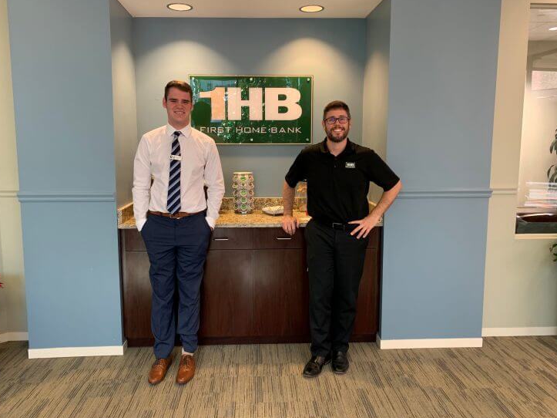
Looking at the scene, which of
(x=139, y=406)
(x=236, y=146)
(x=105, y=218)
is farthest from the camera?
(x=236, y=146)

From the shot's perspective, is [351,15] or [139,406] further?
[351,15]

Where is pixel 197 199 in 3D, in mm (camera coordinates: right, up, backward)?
(-504, 60, -2758)

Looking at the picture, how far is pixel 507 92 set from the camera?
324 centimetres

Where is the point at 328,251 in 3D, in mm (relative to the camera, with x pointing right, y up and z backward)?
(312, -262, -2779)

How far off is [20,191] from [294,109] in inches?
79.5

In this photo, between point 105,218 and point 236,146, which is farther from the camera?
point 236,146

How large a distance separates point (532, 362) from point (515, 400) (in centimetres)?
56

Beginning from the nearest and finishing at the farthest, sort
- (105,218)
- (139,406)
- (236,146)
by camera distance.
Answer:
(139,406) → (105,218) → (236,146)

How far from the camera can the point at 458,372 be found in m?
2.86

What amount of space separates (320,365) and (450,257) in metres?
1.19

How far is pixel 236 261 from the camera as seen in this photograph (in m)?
3.09

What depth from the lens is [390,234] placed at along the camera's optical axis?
307 cm

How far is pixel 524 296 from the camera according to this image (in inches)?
134

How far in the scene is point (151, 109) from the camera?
3435 millimetres

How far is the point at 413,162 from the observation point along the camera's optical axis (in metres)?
3.02

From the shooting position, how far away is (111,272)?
2.97 m

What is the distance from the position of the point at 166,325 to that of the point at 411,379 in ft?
5.15

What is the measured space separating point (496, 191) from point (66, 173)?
3.04 m

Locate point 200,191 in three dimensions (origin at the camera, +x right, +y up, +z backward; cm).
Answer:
(-49, 11, -279)

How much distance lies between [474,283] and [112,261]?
2.52m

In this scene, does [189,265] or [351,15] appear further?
[351,15]

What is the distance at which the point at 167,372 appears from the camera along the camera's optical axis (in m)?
2.81
